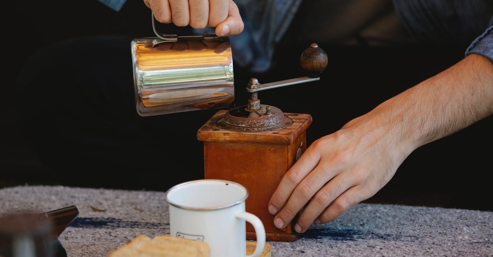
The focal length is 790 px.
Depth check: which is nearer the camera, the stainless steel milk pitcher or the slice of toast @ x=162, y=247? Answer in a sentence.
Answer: The slice of toast is nearer.
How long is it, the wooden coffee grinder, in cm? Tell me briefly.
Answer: Probably 22.5 cm.
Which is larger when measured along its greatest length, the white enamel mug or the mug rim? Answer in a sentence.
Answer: The white enamel mug is bigger in reality.
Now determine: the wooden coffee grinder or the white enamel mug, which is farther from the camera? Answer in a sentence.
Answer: The wooden coffee grinder is farther.
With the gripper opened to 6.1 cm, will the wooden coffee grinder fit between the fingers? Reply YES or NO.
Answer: NO.
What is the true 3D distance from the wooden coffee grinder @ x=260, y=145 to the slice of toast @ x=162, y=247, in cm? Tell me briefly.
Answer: About 18.4 cm, straight-line.
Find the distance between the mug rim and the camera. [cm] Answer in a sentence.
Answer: That's 72.9 cm.
